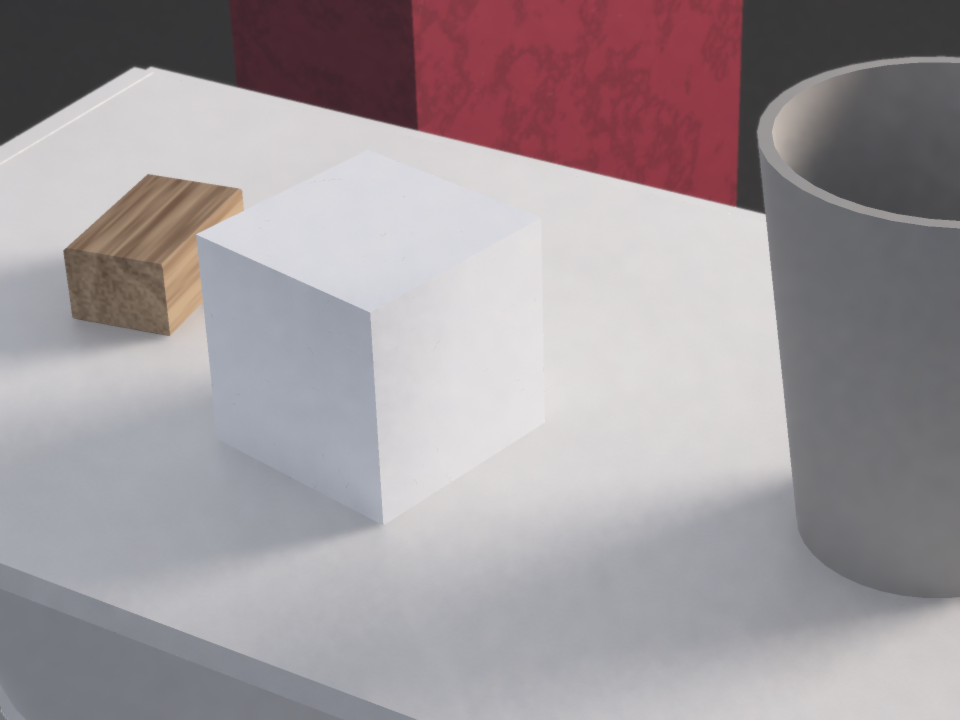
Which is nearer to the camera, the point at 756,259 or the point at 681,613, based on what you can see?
the point at 681,613

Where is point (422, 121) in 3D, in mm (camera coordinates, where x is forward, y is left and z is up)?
(1813, 45, 185)

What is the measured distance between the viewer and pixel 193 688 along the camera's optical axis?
684 millimetres

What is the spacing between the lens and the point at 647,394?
571 millimetres

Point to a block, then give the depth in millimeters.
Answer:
(146, 254), 595 millimeters

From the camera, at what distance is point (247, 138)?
0.700m

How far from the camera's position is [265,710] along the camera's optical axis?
2.215 ft

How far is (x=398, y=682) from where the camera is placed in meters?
0.479

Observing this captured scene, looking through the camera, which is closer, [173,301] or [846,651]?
[846,651]

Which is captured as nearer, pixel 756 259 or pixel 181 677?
pixel 756 259

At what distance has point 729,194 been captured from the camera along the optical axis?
86.84 inches

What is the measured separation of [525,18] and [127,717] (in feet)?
4.163

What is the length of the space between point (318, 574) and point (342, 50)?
1.353 meters

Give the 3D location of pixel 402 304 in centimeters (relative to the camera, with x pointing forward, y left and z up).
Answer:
(50.5, 1.7, 1.2)

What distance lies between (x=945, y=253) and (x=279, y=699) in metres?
0.302

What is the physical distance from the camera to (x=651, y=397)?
0.570 meters

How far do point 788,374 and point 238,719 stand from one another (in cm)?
24.6

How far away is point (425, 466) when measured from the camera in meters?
0.531
